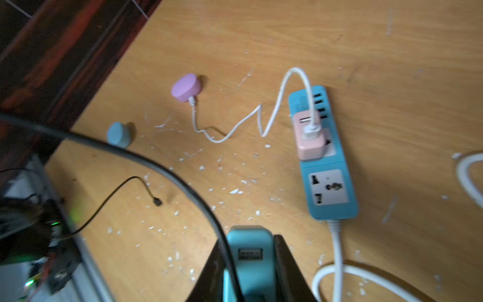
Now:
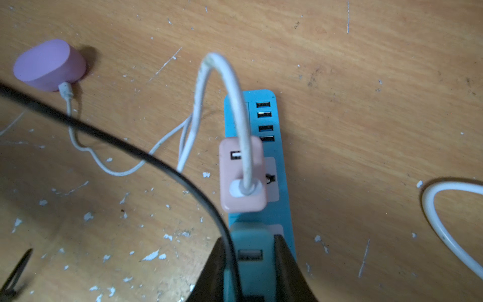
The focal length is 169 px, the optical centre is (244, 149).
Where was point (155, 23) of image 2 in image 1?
[238, 55]
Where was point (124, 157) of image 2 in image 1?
[220, 136]
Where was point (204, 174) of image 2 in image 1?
[266, 146]
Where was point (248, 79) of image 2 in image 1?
[299, 82]
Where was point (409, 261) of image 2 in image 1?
[435, 215]
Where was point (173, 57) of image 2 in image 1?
[249, 74]
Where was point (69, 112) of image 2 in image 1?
[193, 112]
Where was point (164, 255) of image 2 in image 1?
[241, 191]
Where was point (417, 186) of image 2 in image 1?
[453, 157]
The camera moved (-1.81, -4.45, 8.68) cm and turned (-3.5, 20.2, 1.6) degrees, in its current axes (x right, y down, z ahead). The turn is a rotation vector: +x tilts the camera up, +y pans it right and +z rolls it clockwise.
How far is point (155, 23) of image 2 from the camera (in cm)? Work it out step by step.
Match in image 1: (238, 55)
Lens distortion: small, but non-square pixels can throw off triangulation
Depth by eye: about 22.4 cm
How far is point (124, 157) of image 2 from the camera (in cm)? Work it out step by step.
Match in image 1: (220, 136)
Lens distortion: small
With the camera's turn undone = (220, 136) rotated by (3.5, -20.2, -1.6) degrees = (152, 125)
Disparity in y = 125 - 157 = -32 px
Pixels from centre = 125 - 149 = -24 px
Depth = (focal length * move down - pixels from centre * move ahead) / disparity = (169 * (-4.45) - (-24) * 8.68) / (-32) = (-752.05 - (-208.32)) / (-32) = -543.73 / (-32) = 17.0 cm
